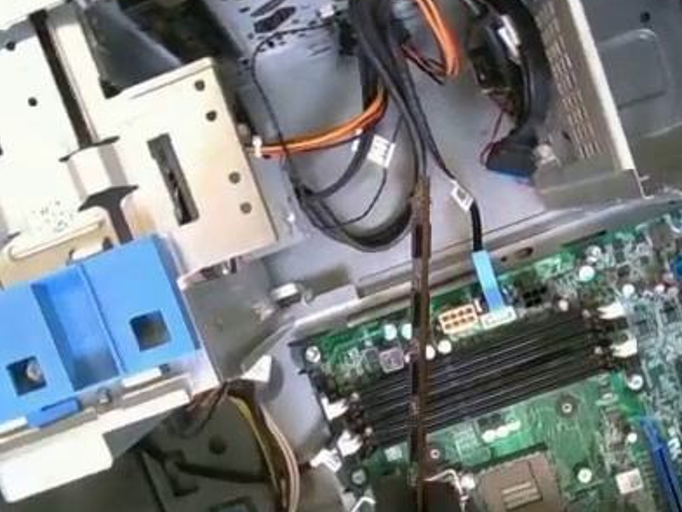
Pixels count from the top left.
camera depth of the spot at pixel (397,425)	0.36 meters
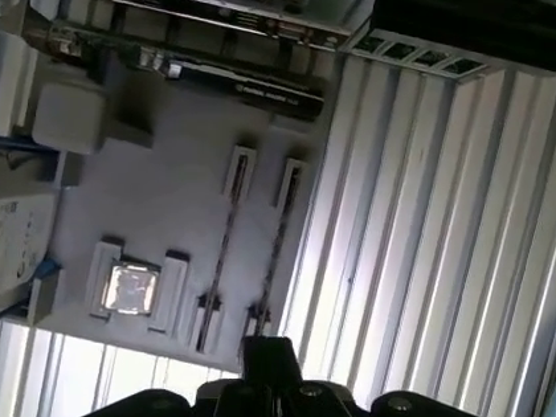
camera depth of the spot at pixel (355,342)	0.39 meters
